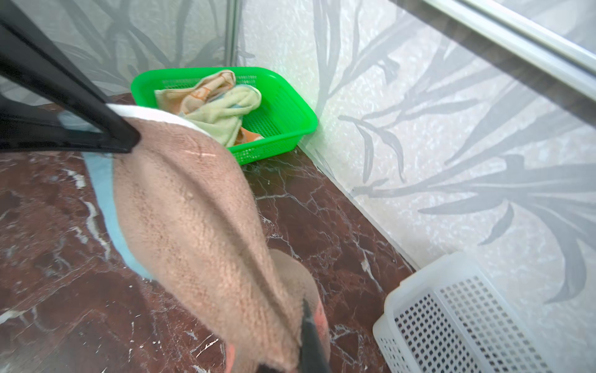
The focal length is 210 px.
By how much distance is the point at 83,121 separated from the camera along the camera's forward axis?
0.380 ft

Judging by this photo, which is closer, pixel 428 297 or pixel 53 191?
pixel 53 191

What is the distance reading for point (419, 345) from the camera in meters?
0.390

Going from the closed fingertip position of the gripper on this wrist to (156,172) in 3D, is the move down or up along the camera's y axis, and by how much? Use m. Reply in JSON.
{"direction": "up", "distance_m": 0.059}

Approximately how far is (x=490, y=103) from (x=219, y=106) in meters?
0.511

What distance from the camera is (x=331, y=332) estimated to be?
364 mm

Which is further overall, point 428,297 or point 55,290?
point 428,297

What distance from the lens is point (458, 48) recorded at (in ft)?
1.095

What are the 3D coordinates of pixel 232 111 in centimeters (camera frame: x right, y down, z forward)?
(-13.8, -17.1, 50.8)

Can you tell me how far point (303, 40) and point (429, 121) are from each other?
348 mm

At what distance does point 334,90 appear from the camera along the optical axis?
0.517 meters

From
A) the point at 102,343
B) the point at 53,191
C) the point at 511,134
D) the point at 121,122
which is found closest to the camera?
the point at 121,122

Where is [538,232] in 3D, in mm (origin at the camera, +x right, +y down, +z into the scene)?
(410, 68, 347)

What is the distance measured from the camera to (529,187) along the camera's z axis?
1.102 feet

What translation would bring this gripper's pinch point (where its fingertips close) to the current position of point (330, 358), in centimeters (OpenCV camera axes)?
(6.7, 20.8, 24.7)

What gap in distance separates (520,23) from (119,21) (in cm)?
76.3

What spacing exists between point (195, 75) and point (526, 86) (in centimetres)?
61.7

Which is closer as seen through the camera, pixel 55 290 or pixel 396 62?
pixel 55 290

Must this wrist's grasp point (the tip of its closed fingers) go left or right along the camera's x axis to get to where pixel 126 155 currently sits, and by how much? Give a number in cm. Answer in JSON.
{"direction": "left", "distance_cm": 9.8}

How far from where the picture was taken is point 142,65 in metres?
0.594

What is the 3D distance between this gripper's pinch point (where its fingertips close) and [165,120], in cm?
11.7

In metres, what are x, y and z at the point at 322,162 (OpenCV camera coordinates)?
(0.097, -0.070, 0.624)

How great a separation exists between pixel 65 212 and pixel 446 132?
67.6 centimetres

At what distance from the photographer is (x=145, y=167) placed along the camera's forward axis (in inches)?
4.72

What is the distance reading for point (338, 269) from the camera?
43.5cm

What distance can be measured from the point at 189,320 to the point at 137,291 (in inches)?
3.46

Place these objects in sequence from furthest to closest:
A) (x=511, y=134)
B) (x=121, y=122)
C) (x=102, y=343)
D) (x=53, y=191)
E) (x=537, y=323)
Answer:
(x=537, y=323), (x=53, y=191), (x=511, y=134), (x=102, y=343), (x=121, y=122)
